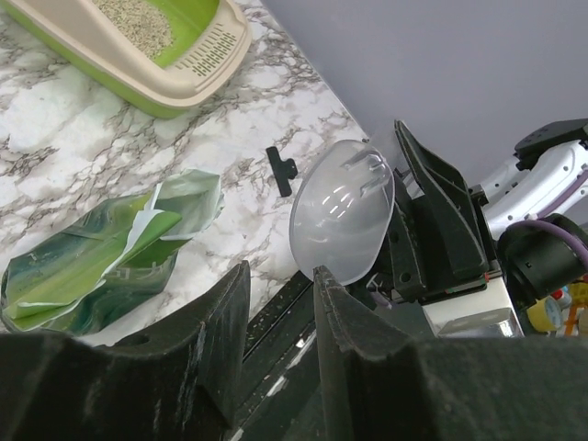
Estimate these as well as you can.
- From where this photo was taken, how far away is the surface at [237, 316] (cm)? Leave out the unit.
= 11.5
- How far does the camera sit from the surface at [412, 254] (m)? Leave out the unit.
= 0.263
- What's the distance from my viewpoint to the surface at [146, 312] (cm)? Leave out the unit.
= 50.4
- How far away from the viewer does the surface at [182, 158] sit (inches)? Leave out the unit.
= 23.7
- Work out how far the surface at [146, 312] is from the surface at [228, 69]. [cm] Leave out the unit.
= 40.4
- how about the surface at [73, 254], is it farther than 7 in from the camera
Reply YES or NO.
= YES
